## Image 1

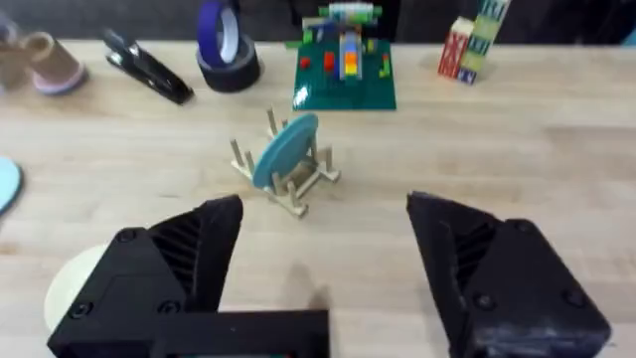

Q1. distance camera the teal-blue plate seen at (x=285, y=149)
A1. About 40.8 cm from the camera.

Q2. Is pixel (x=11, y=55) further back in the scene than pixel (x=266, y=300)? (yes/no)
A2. yes

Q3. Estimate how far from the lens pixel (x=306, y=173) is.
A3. 50.0 cm from the camera.

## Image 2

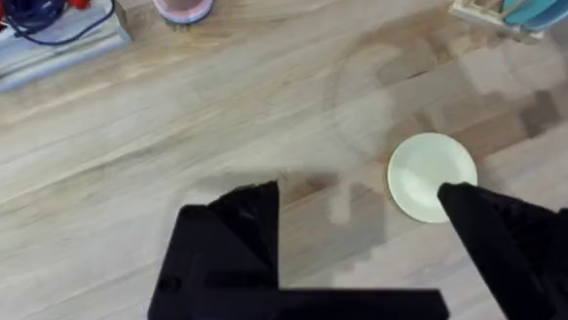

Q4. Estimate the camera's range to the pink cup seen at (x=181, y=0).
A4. It's roughly 43.4 cm from the lens.

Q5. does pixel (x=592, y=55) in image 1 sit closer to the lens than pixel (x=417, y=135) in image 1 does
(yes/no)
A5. no

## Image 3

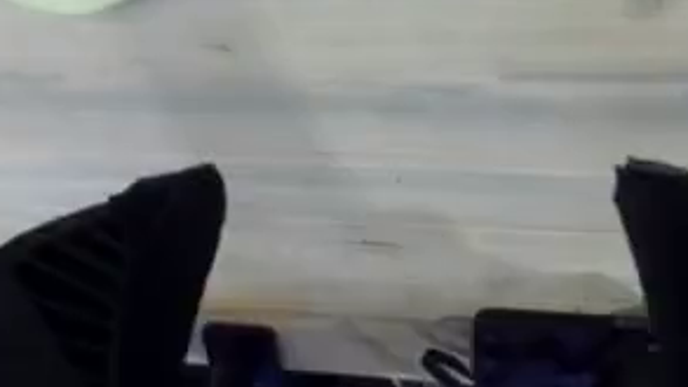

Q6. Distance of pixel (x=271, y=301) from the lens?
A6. Estimated at 52.4 cm.

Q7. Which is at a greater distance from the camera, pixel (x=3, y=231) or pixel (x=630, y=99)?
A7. The more distant is pixel (x=3, y=231).

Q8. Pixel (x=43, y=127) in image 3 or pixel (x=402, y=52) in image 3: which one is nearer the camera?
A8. Pretty sure it's pixel (x=402, y=52) in image 3.

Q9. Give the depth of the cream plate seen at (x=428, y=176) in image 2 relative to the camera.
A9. 45.5 cm or so.

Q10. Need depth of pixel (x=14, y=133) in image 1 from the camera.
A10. I'd estimate 55.7 cm.

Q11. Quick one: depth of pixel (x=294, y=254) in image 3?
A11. I'd say 49.5 cm.

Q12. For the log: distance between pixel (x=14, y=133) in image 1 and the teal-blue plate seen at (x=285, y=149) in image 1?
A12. About 45.7 cm, straight-line.

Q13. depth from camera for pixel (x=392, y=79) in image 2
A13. The depth is 47.6 cm.

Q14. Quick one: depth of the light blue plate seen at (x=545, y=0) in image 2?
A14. The light blue plate seen at (x=545, y=0) in image 2 sits about 42.7 cm away.

